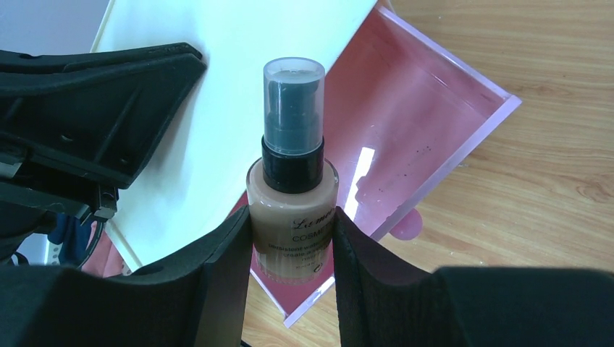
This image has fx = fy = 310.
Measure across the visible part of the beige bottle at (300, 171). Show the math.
Real size ≈ 3.4 cm
Edges: (249, 171), (335, 171)
Size in pixels = 335 − 249 = 86 px
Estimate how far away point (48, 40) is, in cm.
49.6
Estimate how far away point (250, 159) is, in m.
0.171
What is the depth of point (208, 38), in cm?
17.8
